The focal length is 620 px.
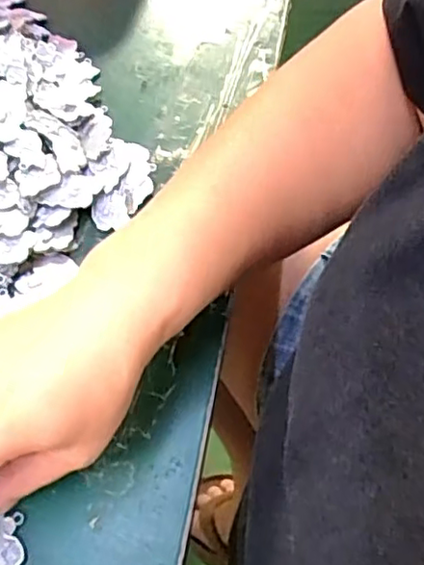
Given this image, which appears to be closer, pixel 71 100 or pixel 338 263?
pixel 338 263

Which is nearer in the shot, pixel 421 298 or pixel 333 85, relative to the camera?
pixel 421 298

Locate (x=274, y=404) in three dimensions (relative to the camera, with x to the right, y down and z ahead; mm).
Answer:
(29, 59, 315)

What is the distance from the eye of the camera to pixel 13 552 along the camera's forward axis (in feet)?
0.90

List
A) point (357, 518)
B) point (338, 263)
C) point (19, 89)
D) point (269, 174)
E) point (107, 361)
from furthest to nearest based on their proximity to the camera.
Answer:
point (19, 89) > point (269, 174) > point (107, 361) > point (338, 263) > point (357, 518)

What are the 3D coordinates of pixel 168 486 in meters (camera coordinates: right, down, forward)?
(-0.021, 0.092, 0.291)

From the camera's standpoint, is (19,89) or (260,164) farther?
(19,89)

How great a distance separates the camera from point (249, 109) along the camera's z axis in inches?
11.81

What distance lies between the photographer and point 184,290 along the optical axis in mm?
266

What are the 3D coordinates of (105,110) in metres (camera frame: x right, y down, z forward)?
(-0.071, -0.115, 0.401)

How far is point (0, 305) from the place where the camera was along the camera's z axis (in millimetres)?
313

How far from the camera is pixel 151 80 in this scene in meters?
0.42

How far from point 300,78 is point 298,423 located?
0.17 metres

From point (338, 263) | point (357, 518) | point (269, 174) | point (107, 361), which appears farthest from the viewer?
point (269, 174)

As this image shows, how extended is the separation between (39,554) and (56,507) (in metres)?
0.02

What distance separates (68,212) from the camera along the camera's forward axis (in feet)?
1.14

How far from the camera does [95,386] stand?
0.808 ft

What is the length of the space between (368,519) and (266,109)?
18.7 cm

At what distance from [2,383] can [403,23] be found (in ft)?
0.73

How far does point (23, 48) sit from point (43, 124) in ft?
0.28

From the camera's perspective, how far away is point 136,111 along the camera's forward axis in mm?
411

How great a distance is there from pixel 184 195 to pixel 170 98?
6.01 inches

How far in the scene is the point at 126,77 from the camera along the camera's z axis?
419 mm
